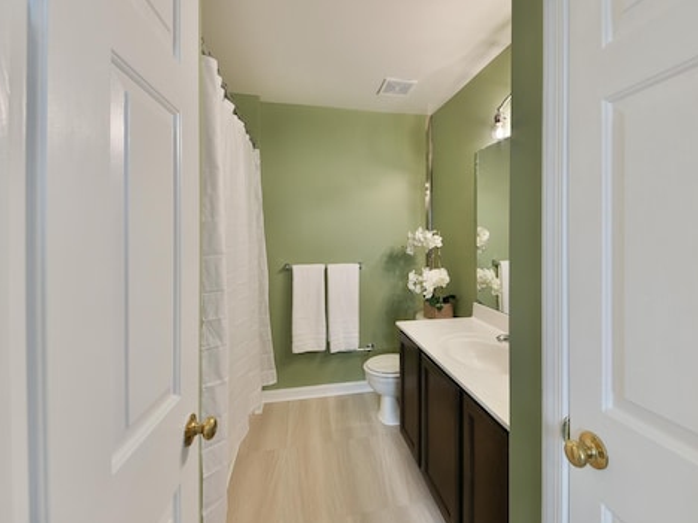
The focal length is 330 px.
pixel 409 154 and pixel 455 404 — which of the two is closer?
pixel 455 404

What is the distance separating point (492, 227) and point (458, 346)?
75 centimetres

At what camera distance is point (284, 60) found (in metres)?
1.98

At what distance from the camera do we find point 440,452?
61.8 inches

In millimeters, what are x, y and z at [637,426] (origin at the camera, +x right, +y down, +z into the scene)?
(493, 279, 567)

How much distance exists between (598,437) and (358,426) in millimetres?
1959

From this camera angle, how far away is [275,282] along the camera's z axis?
274 cm

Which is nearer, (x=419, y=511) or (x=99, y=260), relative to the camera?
(x=99, y=260)

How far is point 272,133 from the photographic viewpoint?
261cm

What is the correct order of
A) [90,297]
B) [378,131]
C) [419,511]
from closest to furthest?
[90,297], [419,511], [378,131]

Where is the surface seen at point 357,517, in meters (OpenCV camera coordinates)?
(0.04, 1.21, 1.65)

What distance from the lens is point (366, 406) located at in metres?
2.66

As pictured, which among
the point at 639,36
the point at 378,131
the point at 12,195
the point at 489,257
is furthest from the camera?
the point at 378,131

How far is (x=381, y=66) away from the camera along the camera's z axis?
2012 mm

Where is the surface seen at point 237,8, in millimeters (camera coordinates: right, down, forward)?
(-532, -1228, 1529)

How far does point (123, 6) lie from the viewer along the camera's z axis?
0.48 m

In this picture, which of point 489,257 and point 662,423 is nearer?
point 662,423

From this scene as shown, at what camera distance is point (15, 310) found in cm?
33

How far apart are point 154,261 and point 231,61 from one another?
1.91m

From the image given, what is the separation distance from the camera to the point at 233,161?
1.72 meters

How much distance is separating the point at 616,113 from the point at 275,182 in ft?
7.83

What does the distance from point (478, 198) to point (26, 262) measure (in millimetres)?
2159

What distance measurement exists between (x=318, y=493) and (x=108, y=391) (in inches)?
66.5
